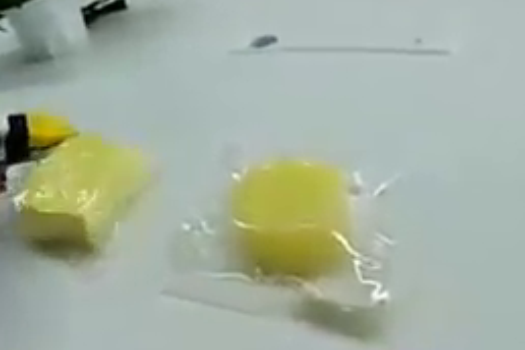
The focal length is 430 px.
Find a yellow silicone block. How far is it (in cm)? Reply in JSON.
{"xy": [292, 200], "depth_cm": 26.5}
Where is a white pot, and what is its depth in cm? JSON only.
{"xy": [47, 25], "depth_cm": 74.8}
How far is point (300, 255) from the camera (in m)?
0.257
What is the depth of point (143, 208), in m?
0.360
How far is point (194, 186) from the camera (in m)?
0.368
